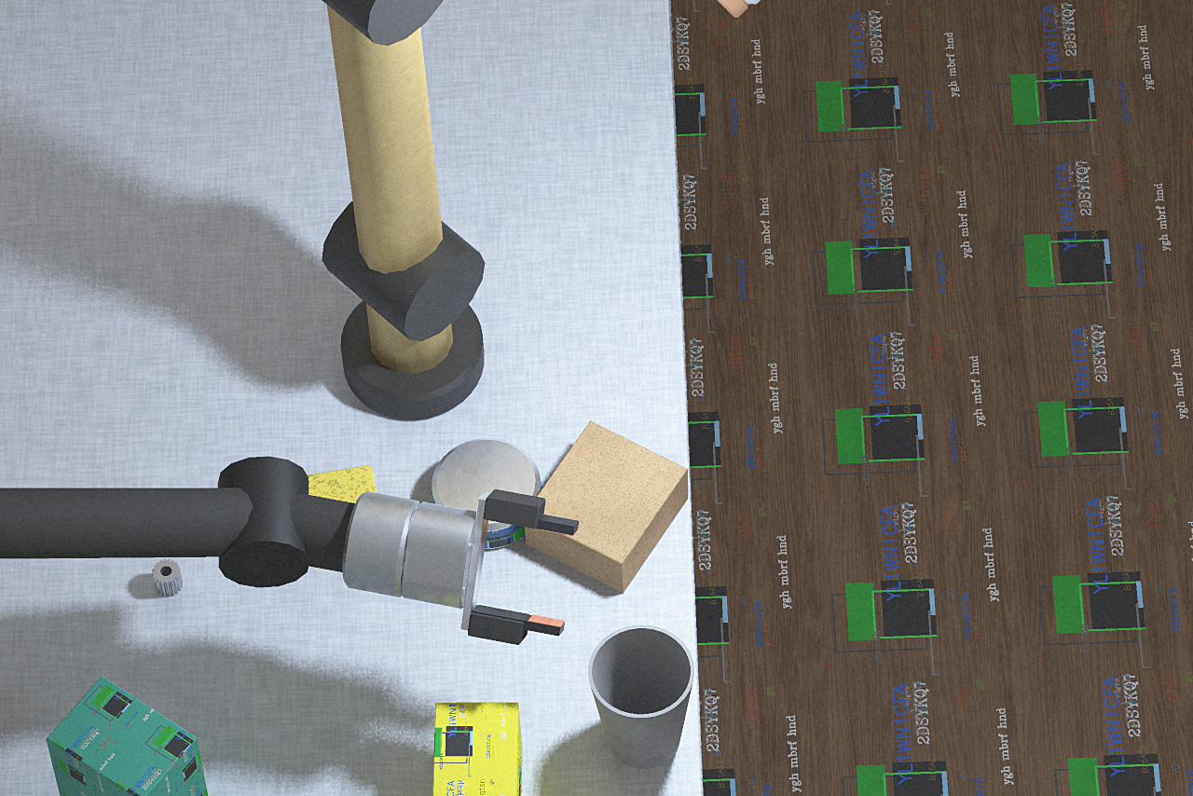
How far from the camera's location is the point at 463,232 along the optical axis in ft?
13.590

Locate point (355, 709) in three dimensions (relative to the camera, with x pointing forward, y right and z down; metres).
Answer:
(3.907, -0.184, 0.238)

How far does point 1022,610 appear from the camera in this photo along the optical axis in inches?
191.33

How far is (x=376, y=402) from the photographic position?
4.034 m

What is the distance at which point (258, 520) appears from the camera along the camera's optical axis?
3.772 m

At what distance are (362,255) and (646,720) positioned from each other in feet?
1.419

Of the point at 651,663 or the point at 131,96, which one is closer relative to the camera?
the point at 651,663

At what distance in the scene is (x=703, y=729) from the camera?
15.748 feet

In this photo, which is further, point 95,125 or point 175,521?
point 95,125

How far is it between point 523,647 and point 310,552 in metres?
0.229

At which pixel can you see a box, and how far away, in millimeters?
(610, 505), 3946 millimeters

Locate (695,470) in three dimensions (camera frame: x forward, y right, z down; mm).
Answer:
(4954, 96, 70)

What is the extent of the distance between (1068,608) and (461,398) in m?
1.006

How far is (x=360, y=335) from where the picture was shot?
405.0cm

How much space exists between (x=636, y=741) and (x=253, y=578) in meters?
0.311

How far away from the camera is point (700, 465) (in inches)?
195.14

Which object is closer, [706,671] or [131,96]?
[131,96]

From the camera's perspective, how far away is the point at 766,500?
194.21 inches
